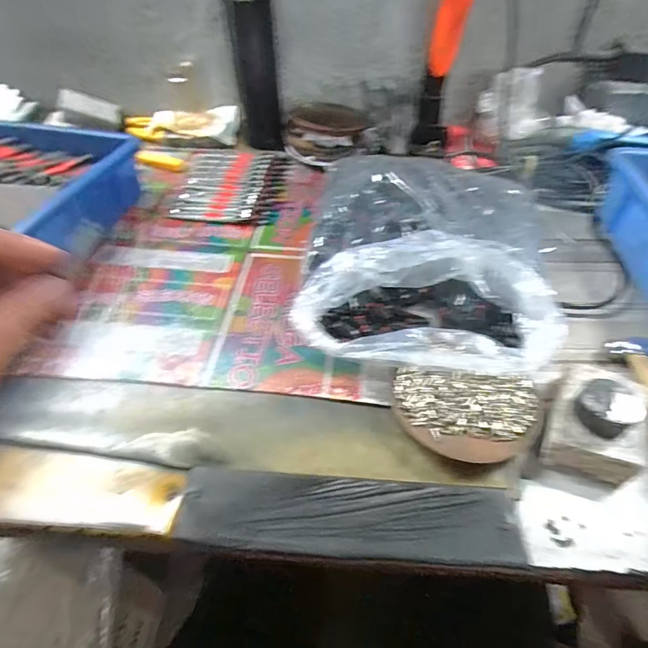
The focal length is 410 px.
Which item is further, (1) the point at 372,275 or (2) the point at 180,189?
(2) the point at 180,189

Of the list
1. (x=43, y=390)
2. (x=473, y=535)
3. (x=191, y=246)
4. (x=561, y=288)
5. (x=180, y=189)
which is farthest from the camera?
(x=180, y=189)

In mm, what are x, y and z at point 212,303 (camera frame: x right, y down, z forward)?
(-113, -21, 419)

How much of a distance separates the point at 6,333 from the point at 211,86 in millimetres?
576

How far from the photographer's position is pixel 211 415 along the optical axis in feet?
1.09

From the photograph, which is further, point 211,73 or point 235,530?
point 211,73

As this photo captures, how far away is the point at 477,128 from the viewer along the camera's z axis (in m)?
0.60

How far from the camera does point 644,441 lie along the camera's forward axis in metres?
0.32

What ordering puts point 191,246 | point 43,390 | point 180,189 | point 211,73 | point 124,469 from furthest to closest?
point 211,73
point 180,189
point 191,246
point 43,390
point 124,469

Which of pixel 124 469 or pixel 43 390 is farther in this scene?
pixel 43 390

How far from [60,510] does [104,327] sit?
0.17m

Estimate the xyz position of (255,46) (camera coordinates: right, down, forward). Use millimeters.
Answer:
(-93, -376, 562)

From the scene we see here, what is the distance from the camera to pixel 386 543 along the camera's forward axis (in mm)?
271

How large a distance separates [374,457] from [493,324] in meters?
0.16

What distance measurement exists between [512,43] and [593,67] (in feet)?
0.78

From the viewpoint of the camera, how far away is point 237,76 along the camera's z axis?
584mm

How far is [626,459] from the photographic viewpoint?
0.28m

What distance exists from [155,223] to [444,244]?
34.7 cm

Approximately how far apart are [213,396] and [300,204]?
295mm

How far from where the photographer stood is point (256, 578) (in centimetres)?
42.0

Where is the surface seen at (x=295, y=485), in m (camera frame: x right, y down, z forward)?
(-0.020, 0.115, 0.296)

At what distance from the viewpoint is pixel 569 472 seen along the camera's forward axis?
0.31 m

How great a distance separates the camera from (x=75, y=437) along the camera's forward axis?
1.049 feet
